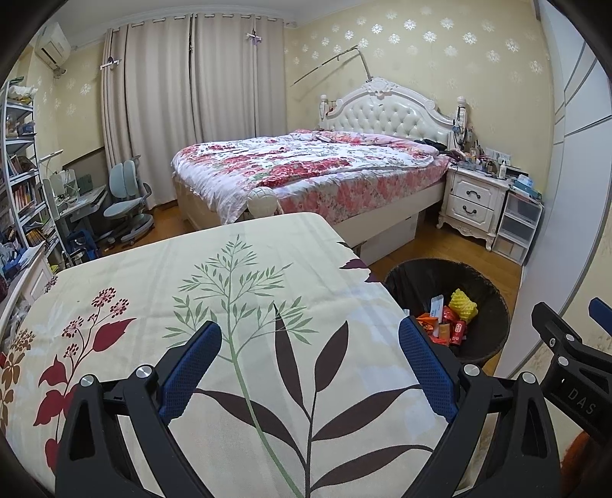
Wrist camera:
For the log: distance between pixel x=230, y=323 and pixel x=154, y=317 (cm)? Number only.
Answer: 11.8
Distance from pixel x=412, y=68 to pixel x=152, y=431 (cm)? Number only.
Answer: 279.9
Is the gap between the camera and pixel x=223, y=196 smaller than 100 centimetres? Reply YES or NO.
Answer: YES.
